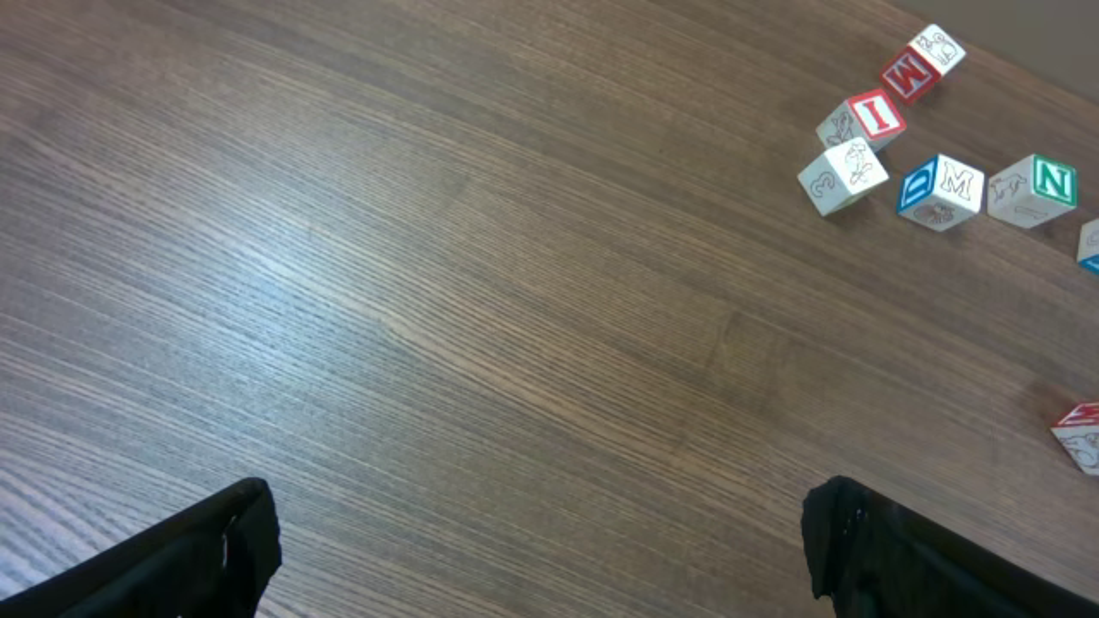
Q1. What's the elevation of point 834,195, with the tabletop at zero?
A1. 1.8 cm

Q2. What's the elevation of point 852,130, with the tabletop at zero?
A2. 2.4 cm

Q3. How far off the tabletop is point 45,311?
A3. 0.0 cm

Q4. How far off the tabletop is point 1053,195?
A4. 3.1 cm

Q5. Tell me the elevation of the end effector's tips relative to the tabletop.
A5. 17.5 cm

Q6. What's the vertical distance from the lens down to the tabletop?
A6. 27.5 cm

